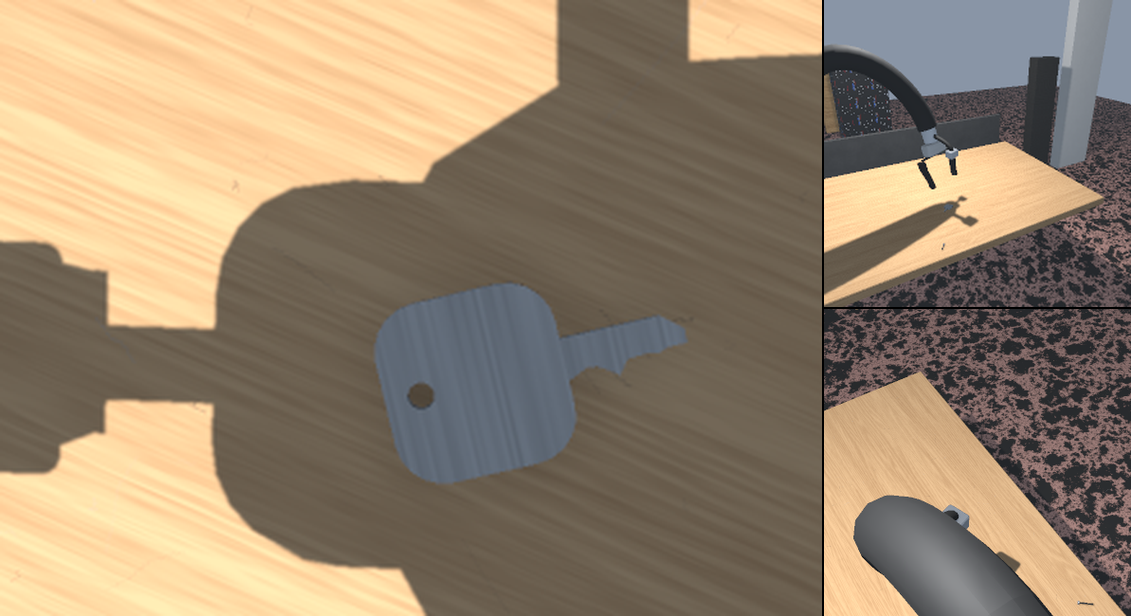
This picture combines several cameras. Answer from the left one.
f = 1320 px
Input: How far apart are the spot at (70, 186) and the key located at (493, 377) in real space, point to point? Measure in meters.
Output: They're about 0.070 meters apart.
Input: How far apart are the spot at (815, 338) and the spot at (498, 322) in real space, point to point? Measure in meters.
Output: They're about 0.047 meters apart.
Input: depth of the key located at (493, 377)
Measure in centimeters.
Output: 19.4 centimeters or so.
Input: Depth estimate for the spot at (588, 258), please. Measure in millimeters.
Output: The camera is 195 millimeters from the spot at (588, 258).
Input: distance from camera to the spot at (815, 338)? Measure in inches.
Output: Looks like 7.7 inches.
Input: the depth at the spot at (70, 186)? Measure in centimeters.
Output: The spot at (70, 186) sits about 19.8 centimeters away.
